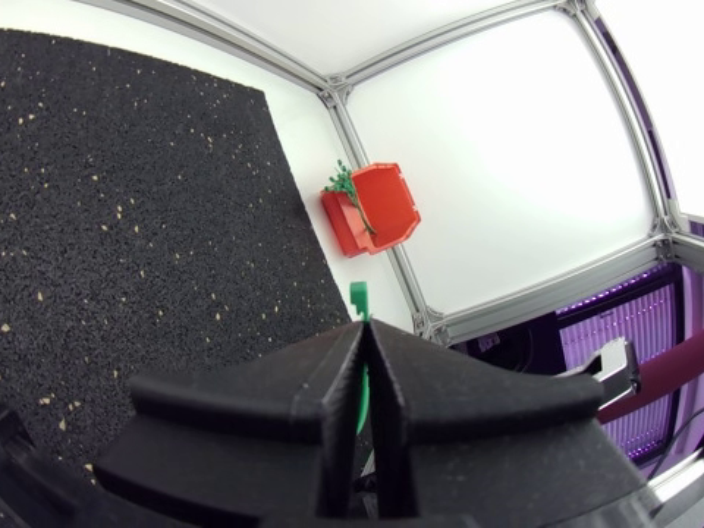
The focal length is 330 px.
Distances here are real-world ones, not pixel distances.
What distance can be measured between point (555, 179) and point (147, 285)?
860 millimetres

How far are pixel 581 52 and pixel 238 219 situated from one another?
91.7cm

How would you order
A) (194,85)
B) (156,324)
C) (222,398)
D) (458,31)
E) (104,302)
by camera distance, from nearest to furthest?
(222,398) < (104,302) < (156,324) < (194,85) < (458,31)

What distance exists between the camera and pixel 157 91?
0.283 metres

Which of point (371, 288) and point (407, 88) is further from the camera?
point (407, 88)

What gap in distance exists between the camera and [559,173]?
27.65 inches

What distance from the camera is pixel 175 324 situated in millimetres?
248

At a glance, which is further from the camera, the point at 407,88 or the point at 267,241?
the point at 407,88

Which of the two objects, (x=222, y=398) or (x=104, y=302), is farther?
(x=104, y=302)

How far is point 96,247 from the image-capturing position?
0.196m

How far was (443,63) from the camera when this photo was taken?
2.390 feet

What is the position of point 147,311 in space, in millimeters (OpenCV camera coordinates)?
(-161, 40, 226)

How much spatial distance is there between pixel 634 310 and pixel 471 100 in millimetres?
2532

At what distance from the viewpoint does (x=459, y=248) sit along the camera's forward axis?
838 millimetres

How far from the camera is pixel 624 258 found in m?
0.656

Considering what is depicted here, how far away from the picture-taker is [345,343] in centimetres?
7.6

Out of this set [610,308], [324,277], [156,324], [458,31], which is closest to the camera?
[156,324]

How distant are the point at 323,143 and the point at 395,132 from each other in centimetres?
22.0

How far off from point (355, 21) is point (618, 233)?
839 mm

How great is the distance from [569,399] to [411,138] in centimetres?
85.6

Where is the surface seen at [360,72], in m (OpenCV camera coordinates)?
(0.018, -0.503, 0.775)

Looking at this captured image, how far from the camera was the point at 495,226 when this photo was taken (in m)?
0.793

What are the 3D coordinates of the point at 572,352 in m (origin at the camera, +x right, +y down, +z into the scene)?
(1.828, 0.781, 2.276)
